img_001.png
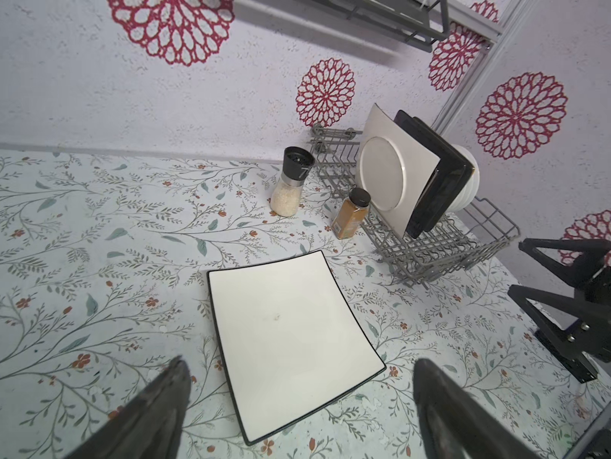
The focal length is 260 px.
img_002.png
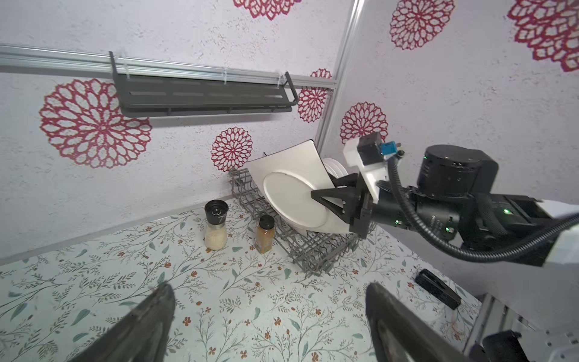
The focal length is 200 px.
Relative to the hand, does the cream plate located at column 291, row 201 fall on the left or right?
right
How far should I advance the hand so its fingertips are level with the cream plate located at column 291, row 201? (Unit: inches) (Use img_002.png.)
11.8 inches
